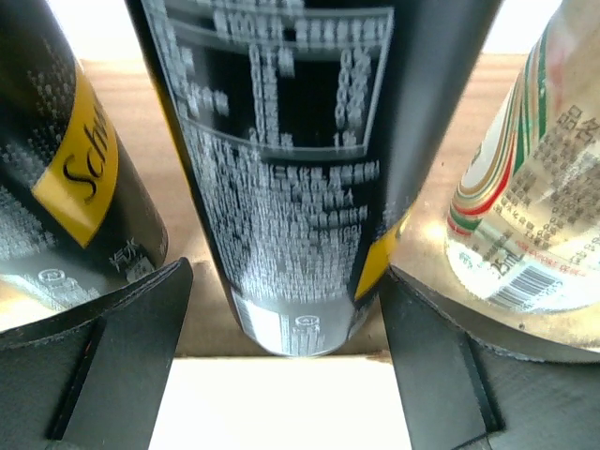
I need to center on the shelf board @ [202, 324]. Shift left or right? left
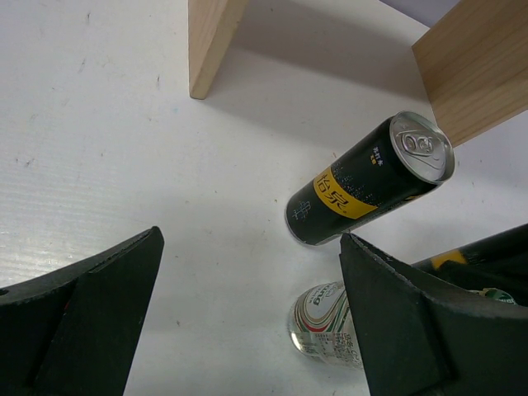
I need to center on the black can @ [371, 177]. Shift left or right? right
